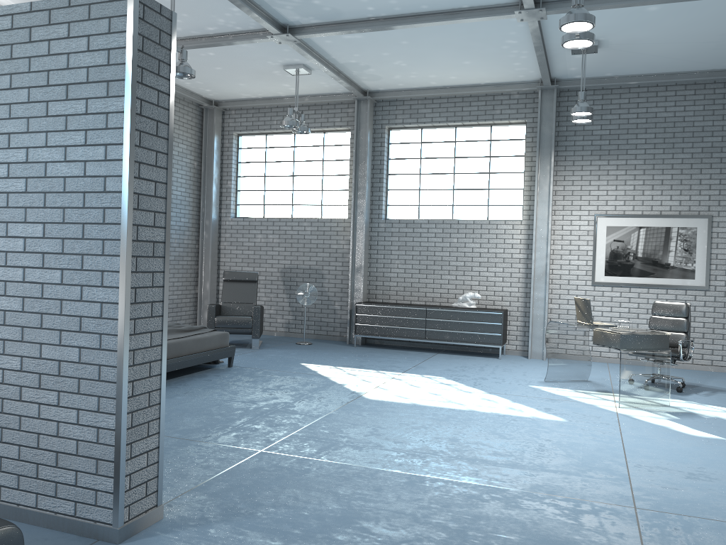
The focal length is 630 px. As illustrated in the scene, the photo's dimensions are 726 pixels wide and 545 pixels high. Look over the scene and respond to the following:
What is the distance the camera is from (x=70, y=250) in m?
2.93

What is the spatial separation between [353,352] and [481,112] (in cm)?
409

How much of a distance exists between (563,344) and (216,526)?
209 inches

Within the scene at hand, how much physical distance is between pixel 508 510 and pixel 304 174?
8.15 metres

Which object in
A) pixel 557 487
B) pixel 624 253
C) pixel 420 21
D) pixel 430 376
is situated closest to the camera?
pixel 557 487

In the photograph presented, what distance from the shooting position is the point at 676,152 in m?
8.65

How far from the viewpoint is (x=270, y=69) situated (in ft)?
29.3

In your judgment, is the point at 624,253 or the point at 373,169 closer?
the point at 624,253

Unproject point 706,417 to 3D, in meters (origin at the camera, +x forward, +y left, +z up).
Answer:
(5.76, -3.15, -1.33)

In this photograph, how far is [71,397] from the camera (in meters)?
2.93

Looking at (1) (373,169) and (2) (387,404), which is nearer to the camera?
(2) (387,404)

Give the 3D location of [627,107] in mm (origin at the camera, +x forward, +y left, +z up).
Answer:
(8846, -3726, 2319)

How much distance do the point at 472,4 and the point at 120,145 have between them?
480 centimetres

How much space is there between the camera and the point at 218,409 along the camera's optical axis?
5.43 meters

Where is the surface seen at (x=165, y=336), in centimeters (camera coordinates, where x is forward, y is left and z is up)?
(310, 97, -31)

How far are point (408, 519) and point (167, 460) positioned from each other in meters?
1.68

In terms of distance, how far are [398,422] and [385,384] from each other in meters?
1.58

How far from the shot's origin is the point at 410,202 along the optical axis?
10.1 meters

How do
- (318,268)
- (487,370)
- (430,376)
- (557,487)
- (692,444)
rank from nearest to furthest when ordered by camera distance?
(557,487) → (692,444) → (430,376) → (487,370) → (318,268)

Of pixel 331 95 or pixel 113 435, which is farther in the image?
pixel 331 95

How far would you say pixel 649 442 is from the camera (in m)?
4.85

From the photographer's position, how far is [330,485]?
367 centimetres

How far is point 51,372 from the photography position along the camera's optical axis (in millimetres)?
2975
